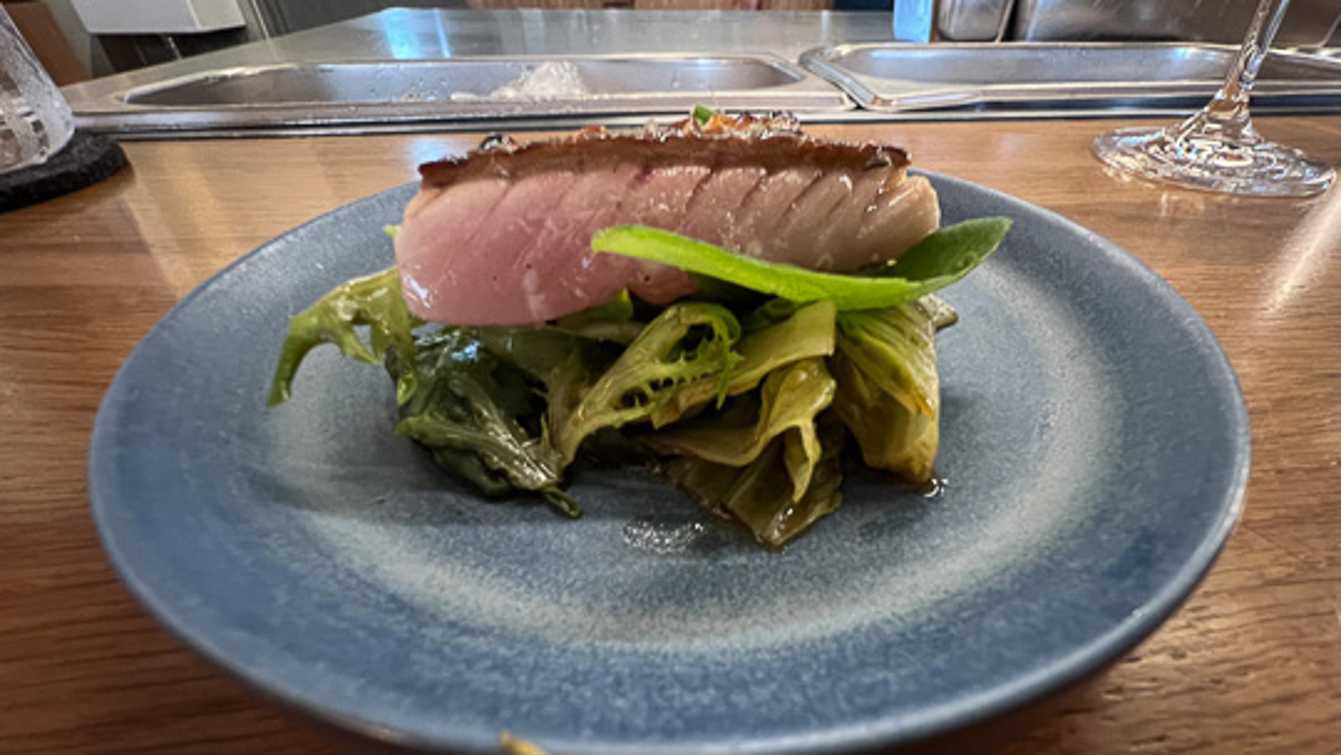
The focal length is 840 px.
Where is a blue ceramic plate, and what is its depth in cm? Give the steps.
Location: (656, 574)
Opposite edges: (120, 565), (1232, 525)
Size in pixels = √((1232 − 120)² + (565 − 525)²) = 1113 px
Physical size ≈ 19.9 cm
Distance = focal length × physical size / size in pixels = 840 × 19.9 / 1113 = 15.0 cm
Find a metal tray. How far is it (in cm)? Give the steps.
Location: (458, 90)
Opposite edges: (78, 113), (838, 90)
Size in pixels = √((838 − 78)² + (113 − 90)²) = 760 px
Physical size ≈ 40.4 cm
Distance = focal length × physical size / size in pixels = 840 × 40.4 / 760 = 44.7 cm
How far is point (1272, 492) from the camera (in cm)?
19.1
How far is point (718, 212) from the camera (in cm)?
18.4
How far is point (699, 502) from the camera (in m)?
0.173
